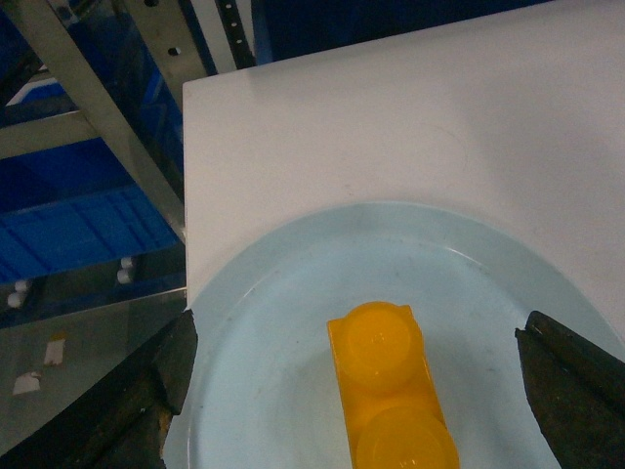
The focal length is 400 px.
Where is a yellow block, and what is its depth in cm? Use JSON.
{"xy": [392, 407], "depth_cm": 11.2}
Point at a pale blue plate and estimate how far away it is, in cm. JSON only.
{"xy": [264, 405], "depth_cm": 16.5}
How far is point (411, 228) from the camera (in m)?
0.193
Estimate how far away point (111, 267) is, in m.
0.855
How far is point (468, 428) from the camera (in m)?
0.150
